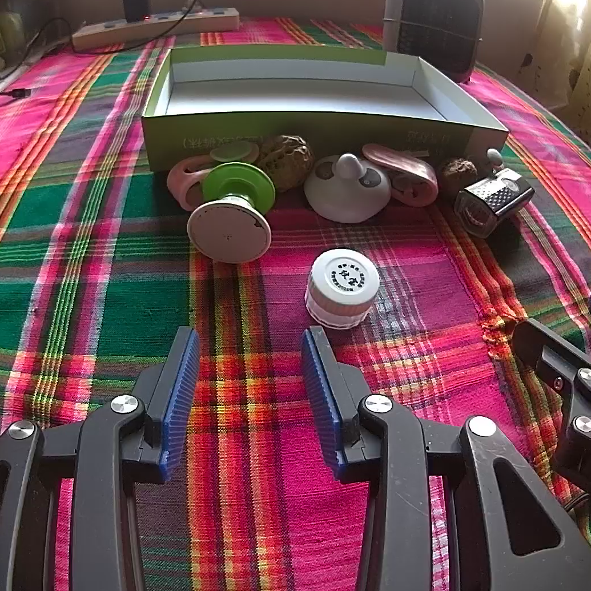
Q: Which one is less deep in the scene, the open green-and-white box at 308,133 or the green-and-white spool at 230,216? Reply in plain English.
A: For the open green-and-white box at 308,133 versus the green-and-white spool at 230,216, closer to the camera is the green-and-white spool.
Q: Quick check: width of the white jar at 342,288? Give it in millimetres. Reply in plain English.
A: For the white jar at 342,288, the width is 26 millimetres.
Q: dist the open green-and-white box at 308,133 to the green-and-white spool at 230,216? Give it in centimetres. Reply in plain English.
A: Measured point to point, the open green-and-white box at 308,133 and the green-and-white spool at 230,216 are 7.9 centimetres apart.
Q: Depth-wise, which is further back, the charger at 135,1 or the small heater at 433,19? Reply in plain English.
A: Checking the charger at 135,1 against the small heater at 433,19, the farther from the camera turns out to be the charger.
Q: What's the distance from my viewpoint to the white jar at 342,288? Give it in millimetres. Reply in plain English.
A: Relative to the camera, the white jar at 342,288 sits at a depth of 124 millimetres.
